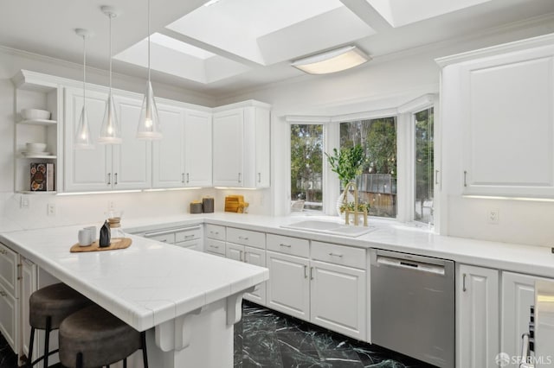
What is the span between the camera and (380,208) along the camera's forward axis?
12.1 feet

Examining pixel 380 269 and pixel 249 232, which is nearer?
pixel 380 269

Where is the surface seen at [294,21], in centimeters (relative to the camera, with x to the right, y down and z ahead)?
(16, -144, 287)

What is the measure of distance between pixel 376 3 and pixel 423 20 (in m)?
0.39

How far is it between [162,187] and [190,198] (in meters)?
0.70

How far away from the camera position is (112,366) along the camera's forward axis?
6.53 ft

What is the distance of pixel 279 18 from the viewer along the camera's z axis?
9.59 feet

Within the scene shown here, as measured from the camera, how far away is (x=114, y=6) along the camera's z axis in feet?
7.08

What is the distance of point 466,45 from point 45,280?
11.6ft

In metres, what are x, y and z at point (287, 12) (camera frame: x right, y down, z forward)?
(0.10, -1.51, 2.86)

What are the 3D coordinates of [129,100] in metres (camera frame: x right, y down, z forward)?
(-1.51, -0.85, 3.33)

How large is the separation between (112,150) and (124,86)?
866 mm

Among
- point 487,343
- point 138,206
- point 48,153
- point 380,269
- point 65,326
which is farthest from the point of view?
point 138,206

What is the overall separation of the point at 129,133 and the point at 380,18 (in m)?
2.57

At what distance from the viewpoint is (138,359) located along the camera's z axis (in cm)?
172

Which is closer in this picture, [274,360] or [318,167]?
[274,360]

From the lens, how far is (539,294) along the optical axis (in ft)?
3.53

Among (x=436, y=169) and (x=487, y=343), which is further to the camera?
(x=436, y=169)

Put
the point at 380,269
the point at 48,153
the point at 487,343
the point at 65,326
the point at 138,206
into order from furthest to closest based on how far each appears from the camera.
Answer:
the point at 138,206
the point at 48,153
the point at 380,269
the point at 487,343
the point at 65,326

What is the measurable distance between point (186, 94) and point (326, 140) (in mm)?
1905

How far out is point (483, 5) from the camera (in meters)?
2.12

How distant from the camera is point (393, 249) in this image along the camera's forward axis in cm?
239

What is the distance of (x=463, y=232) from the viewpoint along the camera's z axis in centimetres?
261
